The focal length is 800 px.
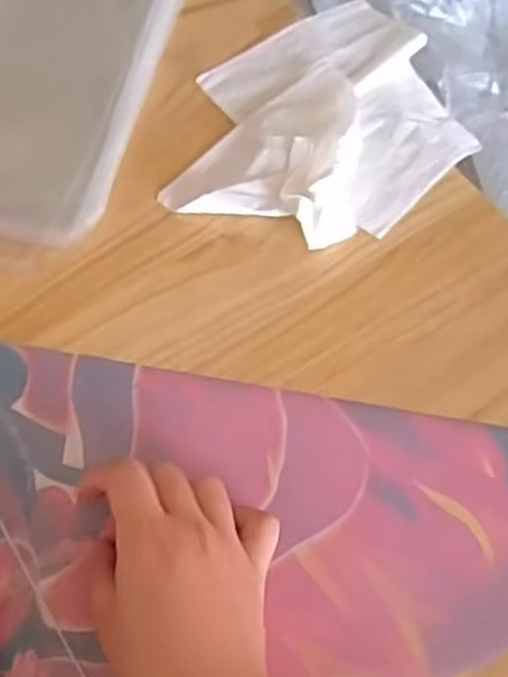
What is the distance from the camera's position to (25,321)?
511 mm

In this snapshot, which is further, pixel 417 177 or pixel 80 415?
pixel 417 177

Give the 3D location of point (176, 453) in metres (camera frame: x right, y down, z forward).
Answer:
(-0.047, 0.069, 0.473)

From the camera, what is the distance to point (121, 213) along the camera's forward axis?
1.788 ft

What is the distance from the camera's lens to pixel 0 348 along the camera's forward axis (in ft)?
1.648

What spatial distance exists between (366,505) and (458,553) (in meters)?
0.057

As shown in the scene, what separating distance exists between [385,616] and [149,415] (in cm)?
18.0

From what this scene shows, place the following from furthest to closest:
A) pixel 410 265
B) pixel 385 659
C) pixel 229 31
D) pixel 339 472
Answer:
pixel 229 31, pixel 410 265, pixel 339 472, pixel 385 659

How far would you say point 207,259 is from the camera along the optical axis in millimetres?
536

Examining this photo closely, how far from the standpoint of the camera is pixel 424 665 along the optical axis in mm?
414

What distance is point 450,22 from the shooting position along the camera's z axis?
126.8 cm

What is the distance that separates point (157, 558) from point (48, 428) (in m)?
0.137

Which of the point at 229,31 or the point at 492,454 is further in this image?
the point at 229,31

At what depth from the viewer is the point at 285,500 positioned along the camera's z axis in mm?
458

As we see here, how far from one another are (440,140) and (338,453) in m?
0.259

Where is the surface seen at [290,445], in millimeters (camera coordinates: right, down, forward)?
(22, 65, 476)

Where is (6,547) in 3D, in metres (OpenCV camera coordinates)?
(-0.141, 0.119, 0.441)

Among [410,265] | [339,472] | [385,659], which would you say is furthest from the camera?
[410,265]

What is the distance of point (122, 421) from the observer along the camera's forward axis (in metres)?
0.480

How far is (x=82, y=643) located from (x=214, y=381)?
174 millimetres

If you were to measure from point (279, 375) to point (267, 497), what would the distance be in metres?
0.079

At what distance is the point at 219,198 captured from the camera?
54.2cm

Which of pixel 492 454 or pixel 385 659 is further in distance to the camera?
pixel 492 454
